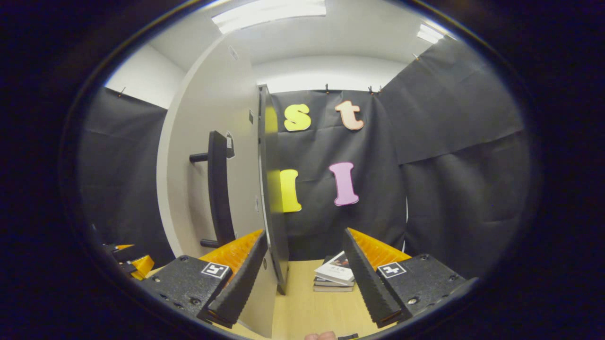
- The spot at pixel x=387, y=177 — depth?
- It's about 829 millimetres away.
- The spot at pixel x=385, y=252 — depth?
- It's about 86 millimetres away.
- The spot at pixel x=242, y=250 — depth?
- It's about 99 millimetres away.
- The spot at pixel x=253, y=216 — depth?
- It's about 336 millimetres away.
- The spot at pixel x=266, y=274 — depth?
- It's about 334 millimetres away.
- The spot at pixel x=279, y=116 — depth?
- It's about 984 millimetres away.
